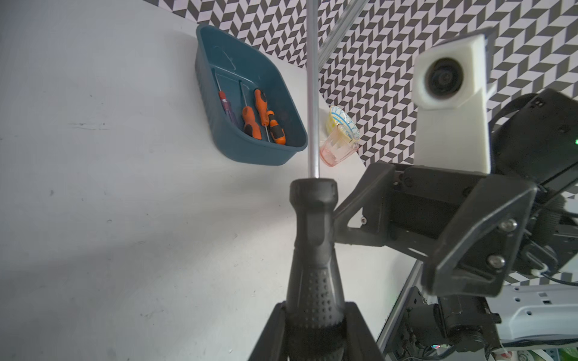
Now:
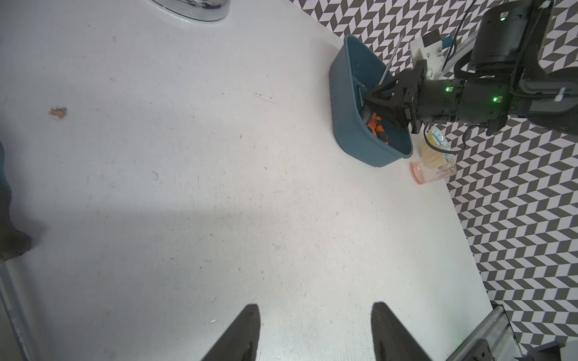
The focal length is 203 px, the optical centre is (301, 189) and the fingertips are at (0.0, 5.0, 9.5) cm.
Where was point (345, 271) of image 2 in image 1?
[257, 295]
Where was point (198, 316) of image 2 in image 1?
out of view
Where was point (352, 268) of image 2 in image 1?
[265, 288]
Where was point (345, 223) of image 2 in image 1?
[248, 243]
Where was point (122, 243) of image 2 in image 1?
out of view
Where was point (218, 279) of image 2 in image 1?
out of view
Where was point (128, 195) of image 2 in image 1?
out of view
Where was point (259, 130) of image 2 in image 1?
[92, 173]
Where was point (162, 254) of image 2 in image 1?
out of view
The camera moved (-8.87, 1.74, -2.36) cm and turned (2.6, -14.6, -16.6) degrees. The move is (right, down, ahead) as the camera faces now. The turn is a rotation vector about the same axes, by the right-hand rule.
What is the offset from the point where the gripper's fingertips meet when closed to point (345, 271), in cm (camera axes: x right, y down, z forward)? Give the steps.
Match in image 1: (257, 295)
Lens distortion: small
Corrected for the turn = (257, 295) rotated by (-2.6, 14.6, 16.6) degrees = (279, 293)
Parallax in x = 279 − 345 = -66 px
Pixels from centre = 279 − 301 = -22 px
Depth = (focal length × move right − pixels from centre × move ahead) / parallax = (203 × (-8.87) − (-22) × (-2.36)) / (-66) = (-1800.61 − 51.92) / (-66) = -1852.53 / (-66) = 28.1 cm
Right of the camera ≈ 6.0 cm
Down from the camera ≈ 10.6 cm
From the fingertips = (right, down, depth) − fingertips = (6.0, 10.6, 28.1) − (0.0, 5.0, 9.5) = (6.0, 5.6, 18.6) cm
Between the fingers? no
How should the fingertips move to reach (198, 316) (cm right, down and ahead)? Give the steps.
Match in image 1: out of view, so can't triangulate
Depth ≈ 17.0 cm
Right of the camera ≈ -8.8 cm
Down from the camera ≈ 10.0 cm
From the fingertips = (right, down, depth) − fingertips = (-8.8, 10.0, 17.0) − (0.0, 5.0, 9.5) = (-8.8, 5.0, 7.5) cm
Between the fingers? no
